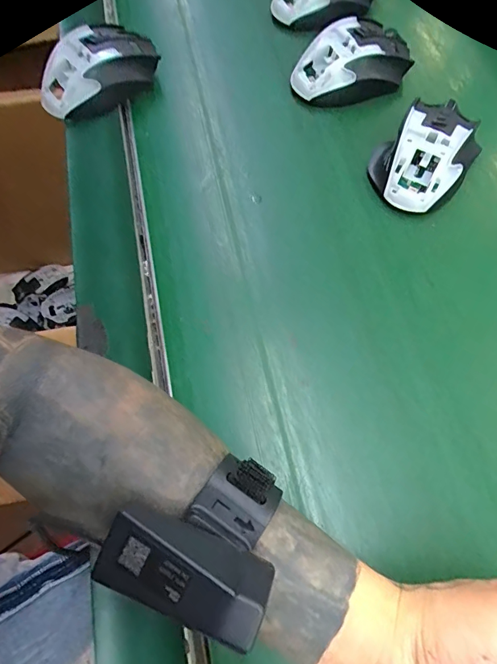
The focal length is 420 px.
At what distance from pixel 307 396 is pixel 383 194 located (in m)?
0.184

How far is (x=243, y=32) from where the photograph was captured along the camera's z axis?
45.4 cm

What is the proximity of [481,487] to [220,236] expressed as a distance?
257 mm

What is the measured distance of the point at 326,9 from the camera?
0.439 m

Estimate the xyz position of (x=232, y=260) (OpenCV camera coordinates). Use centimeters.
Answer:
(-1.2, -5.7, 33.6)

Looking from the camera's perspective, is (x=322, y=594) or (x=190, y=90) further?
(x=190, y=90)

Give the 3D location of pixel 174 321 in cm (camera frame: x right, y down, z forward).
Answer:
(-5.5, -0.8, 31.4)

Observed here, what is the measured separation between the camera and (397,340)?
31.2 cm

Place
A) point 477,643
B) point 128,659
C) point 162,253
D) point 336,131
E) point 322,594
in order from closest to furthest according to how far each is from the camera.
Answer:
point 477,643
point 322,594
point 128,659
point 162,253
point 336,131

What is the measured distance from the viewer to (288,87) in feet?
1.380

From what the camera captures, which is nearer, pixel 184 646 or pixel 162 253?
pixel 184 646

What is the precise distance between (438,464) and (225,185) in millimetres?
273

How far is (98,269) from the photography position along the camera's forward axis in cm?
32.2

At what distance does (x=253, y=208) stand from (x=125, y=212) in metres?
0.105

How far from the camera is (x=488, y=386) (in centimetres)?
29.8

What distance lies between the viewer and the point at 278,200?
0.365m

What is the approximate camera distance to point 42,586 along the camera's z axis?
35.2 cm

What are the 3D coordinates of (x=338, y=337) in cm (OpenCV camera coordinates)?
(6.7, 0.4, 31.6)

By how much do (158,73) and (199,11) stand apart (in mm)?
113

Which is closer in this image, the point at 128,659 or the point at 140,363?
the point at 128,659

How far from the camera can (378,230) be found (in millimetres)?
351

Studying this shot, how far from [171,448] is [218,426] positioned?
76mm

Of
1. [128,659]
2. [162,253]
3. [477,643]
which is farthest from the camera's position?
[162,253]
